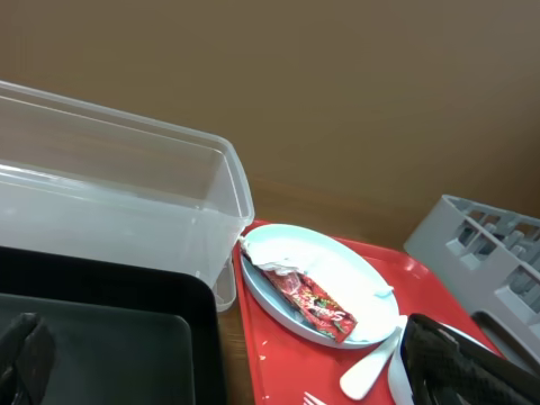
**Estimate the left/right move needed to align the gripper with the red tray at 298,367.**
6.1 cm to the right

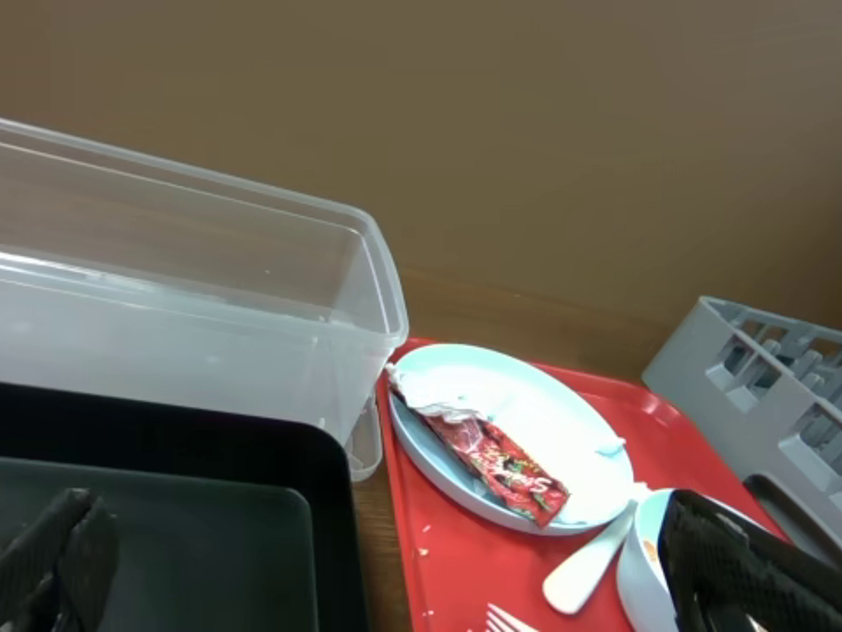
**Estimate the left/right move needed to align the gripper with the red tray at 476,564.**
4.9 cm to the right

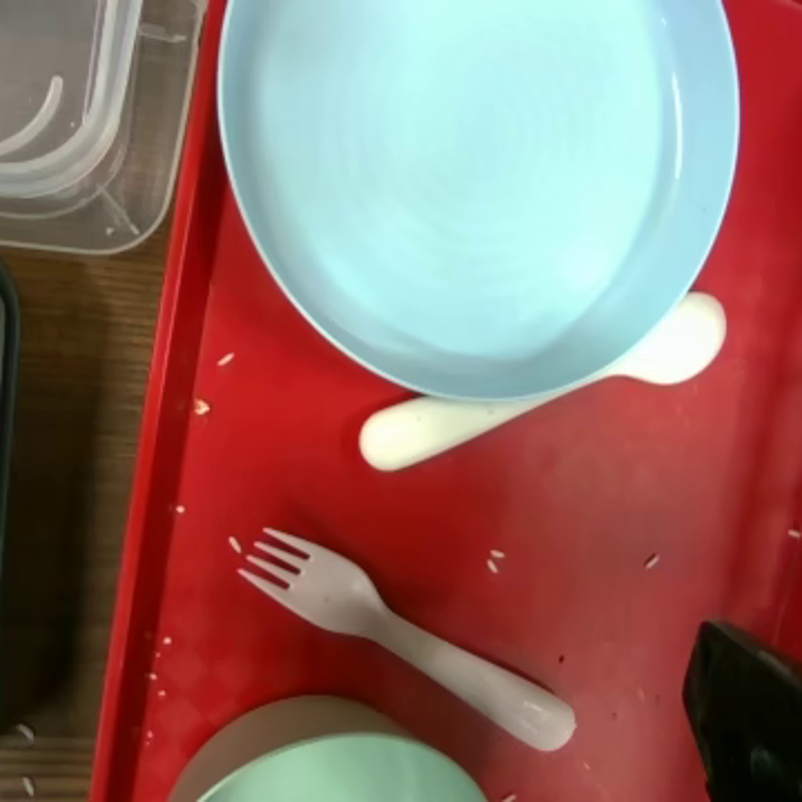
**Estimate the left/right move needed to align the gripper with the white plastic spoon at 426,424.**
3.0 cm to the right

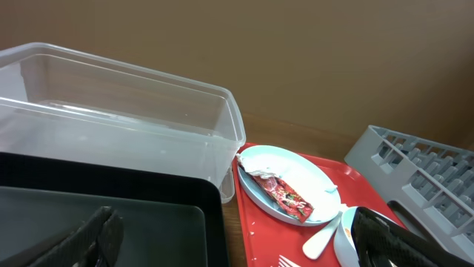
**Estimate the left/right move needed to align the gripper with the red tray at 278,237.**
5.6 cm to the right

